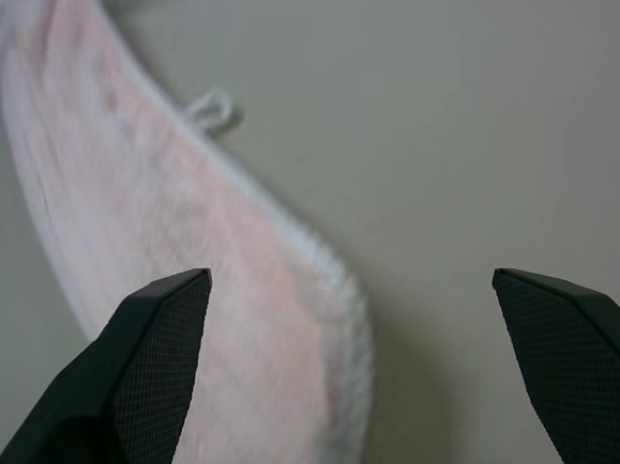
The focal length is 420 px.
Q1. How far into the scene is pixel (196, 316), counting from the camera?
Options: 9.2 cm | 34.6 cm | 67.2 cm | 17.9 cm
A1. 9.2 cm

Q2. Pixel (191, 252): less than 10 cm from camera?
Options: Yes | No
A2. No

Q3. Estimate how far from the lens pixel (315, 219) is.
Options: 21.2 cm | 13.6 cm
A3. 21.2 cm

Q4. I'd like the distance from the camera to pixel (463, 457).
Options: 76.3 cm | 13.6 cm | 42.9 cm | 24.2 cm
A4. 13.6 cm

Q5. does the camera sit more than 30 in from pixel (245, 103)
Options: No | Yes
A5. No

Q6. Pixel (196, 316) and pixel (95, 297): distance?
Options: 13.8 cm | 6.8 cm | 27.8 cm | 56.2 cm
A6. 13.8 cm

